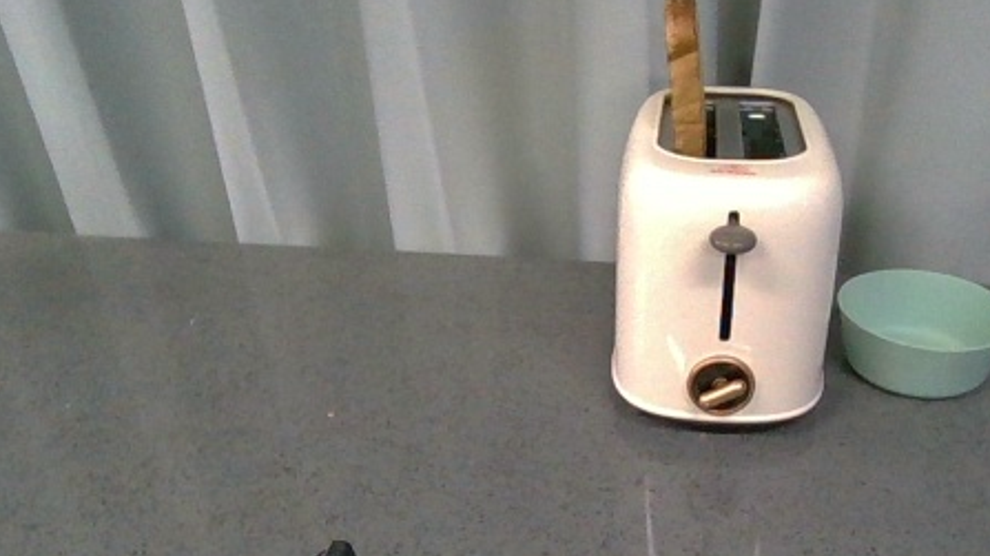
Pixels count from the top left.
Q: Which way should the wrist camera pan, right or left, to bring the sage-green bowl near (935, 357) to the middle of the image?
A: Right.
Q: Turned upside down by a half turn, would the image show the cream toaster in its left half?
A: Yes.
